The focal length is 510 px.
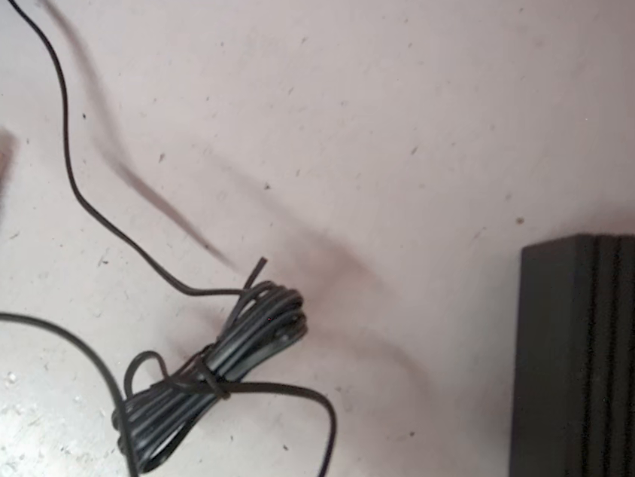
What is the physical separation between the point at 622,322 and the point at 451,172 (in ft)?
0.18

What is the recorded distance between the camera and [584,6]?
176mm

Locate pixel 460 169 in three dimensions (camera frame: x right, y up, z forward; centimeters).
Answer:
(3.8, 1.7, 16.9)

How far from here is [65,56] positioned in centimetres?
16.8

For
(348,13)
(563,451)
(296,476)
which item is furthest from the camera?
(348,13)

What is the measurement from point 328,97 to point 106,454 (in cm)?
12.9

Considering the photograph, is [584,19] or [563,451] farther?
[584,19]

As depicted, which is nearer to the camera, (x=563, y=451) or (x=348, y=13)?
(x=563, y=451)

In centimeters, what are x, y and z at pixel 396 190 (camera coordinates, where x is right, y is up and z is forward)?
(2.1, 1.2, 16.7)

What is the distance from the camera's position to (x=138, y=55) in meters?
0.17

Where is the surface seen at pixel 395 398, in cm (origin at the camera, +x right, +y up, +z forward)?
(2.1, -4.5, 15.8)

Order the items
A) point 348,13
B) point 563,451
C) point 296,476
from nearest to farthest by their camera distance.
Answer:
point 563,451 → point 296,476 → point 348,13

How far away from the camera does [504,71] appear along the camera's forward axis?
17.3cm

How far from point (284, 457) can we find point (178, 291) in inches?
2.33

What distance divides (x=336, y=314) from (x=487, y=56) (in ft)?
0.26

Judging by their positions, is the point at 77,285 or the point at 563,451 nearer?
the point at 563,451

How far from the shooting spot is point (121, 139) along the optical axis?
165mm

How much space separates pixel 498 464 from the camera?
0.516 feet

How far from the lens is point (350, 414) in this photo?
0.16 m

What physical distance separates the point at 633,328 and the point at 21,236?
17.2cm

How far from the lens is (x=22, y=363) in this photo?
0.500ft

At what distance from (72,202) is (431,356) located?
0.402 ft

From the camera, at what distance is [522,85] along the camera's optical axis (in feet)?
0.57
